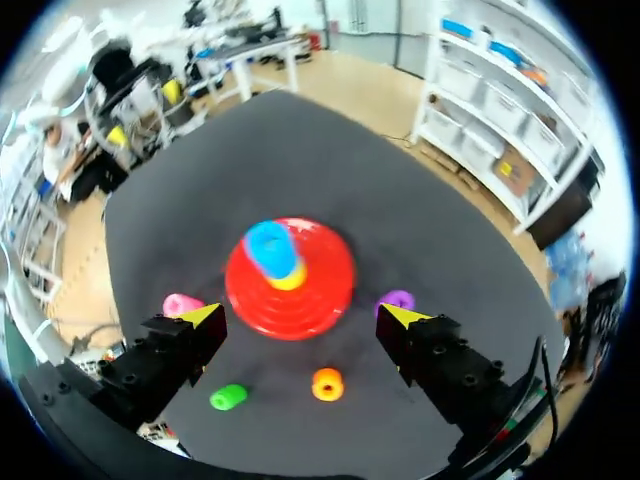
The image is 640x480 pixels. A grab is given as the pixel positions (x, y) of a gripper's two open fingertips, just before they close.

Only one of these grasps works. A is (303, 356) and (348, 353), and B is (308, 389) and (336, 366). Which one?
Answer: B

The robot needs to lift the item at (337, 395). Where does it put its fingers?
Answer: [[305, 383], [349, 380]]

